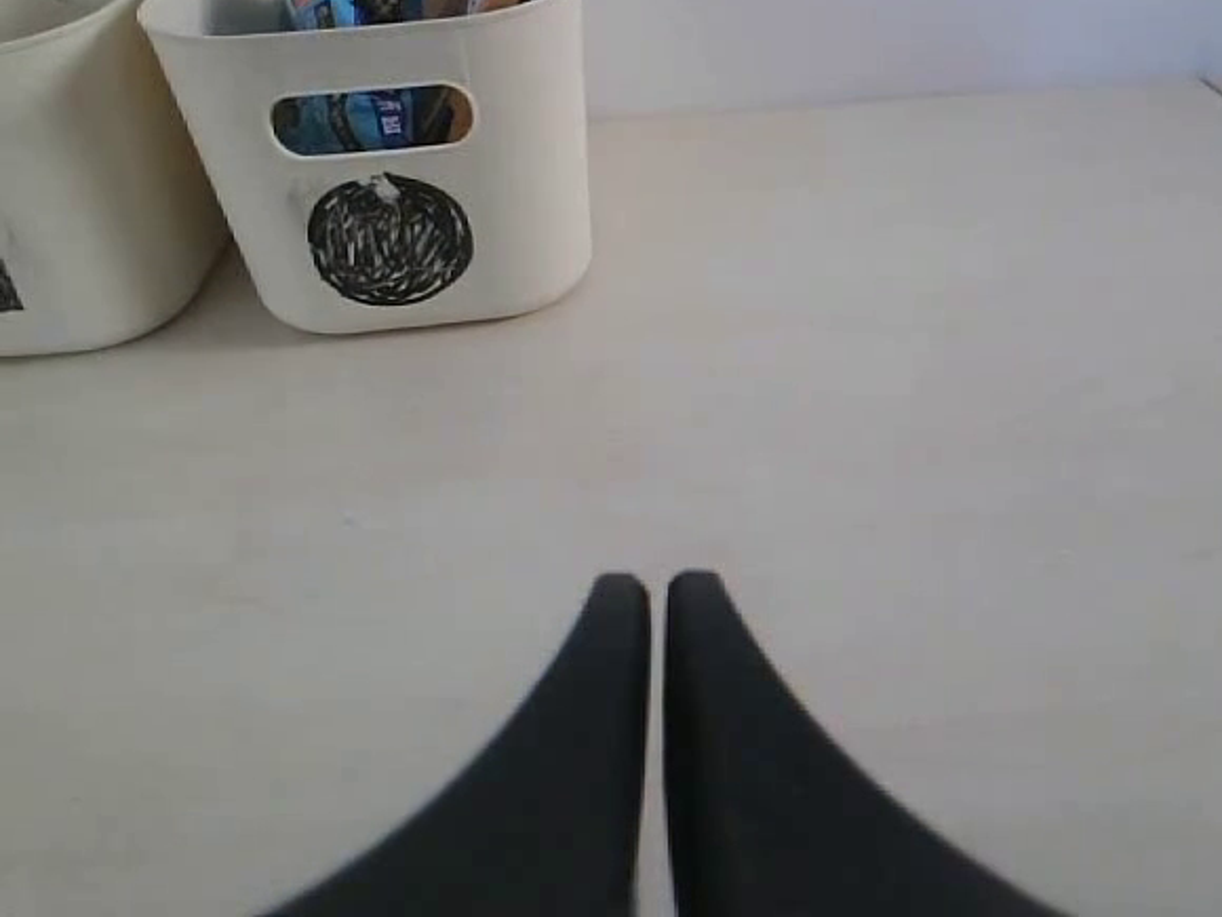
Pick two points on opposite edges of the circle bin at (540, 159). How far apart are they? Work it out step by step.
Actual size ≈ 16.1 cm
Edge pixels: (185, 121), (586, 116)
Size in pixels = sqrt((586 - 185)^2 + (121 - 116)^2) = 401 px
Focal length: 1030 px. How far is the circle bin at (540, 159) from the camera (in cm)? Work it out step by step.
Depth = focal length * actual size / size in pixels = 1030 * 16.1 / 401 = 41.4 cm
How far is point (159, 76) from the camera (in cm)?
45.4
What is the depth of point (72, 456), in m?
0.424
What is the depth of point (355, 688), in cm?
32.4
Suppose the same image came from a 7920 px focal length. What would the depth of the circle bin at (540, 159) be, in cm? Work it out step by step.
Depth = focal length * actual size / size in pixels = 7920 * 16.1 / 401 = 318.0 cm
